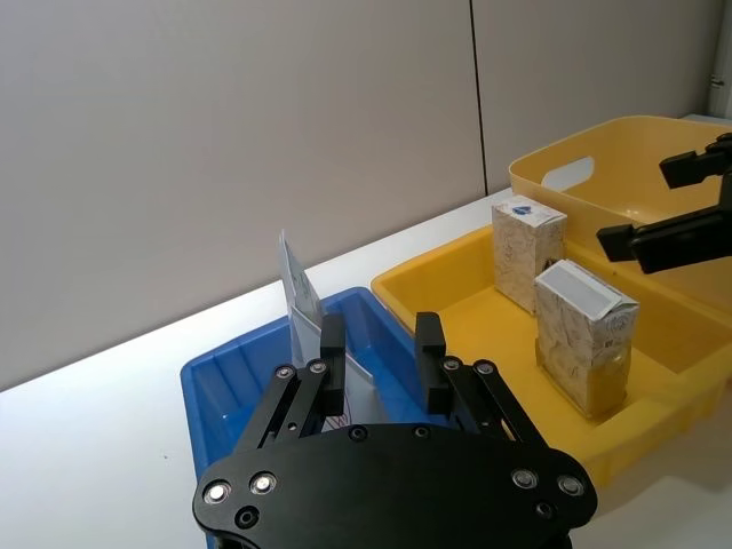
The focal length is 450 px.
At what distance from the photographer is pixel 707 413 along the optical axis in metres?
0.32

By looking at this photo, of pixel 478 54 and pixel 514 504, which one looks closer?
pixel 514 504

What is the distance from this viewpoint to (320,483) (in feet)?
0.34

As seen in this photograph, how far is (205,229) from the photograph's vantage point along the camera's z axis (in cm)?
52.2

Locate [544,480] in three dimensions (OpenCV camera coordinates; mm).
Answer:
(41, 47, 103)

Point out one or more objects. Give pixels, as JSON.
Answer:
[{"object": "tube", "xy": [372, 395]}]

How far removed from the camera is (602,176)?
1.724ft

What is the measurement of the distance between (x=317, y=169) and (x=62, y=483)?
15.99 inches

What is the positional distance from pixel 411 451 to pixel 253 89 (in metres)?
0.46

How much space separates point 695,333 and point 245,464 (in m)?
0.34

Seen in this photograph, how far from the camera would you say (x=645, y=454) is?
1.019ft

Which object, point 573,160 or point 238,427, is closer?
point 238,427

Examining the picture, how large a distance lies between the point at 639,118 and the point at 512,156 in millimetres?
205

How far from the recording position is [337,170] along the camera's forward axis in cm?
56.5

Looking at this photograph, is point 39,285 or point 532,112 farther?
point 532,112

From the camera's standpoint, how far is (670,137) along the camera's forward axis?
0.48 metres

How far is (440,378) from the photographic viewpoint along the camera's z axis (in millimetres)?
154

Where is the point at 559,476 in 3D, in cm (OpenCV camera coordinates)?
(4.6, 4.7, 10.5)
